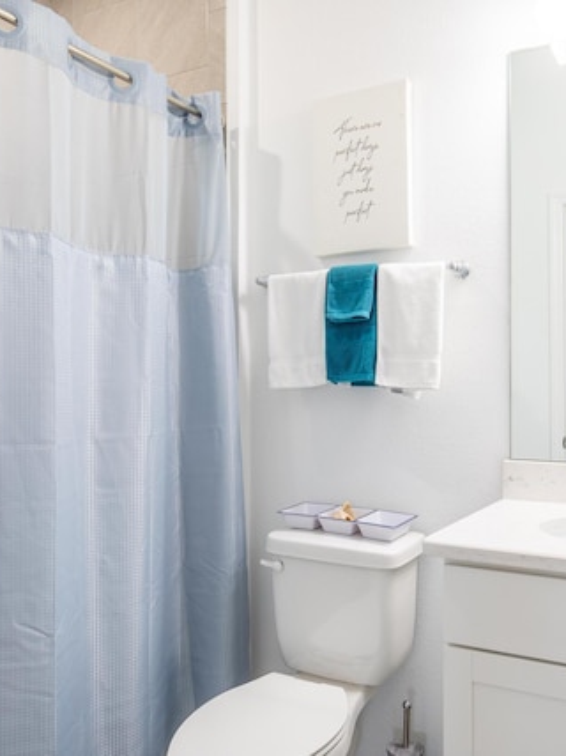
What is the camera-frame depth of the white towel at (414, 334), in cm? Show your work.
Opposite edges: (411, 262), (409, 391)
True size parallel to the image plane ≈ 34.7 cm
Apparent size = √((411 - 409)² + (391 - 262)²) = 129 px
Focal length ≈ 640 px
Distance = focal length · true size / apparent size = 640 · 34.7 / 129 = 172.2 cm
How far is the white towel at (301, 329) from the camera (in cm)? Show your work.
Opposite edges: (296, 272), (297, 388)
True size parallel to the image plane ≈ 34.6 cm
Apparent size = √((297 - 296)² + (388 - 272)²) = 116 px
Distance = focal length · true size / apparent size = 640 · 34.6 / 116 = 190.9 cm
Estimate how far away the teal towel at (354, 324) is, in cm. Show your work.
Opposite edges: (352, 264), (351, 385)
True size parallel to the image plane ≈ 33.8 cm
Apparent size = √((352 - 351)² + (385 - 264)²) = 121 px
Distance = focal length · true size / apparent size = 640 · 33.8 / 121 = 178.8 cm
